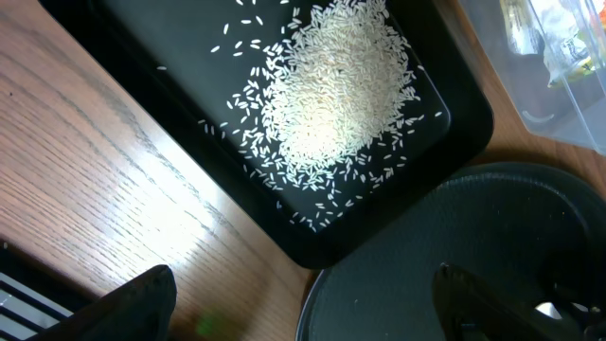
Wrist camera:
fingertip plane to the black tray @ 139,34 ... 0.16 meters
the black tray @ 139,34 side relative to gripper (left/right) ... left
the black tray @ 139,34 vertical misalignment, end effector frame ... 0.06 meters up
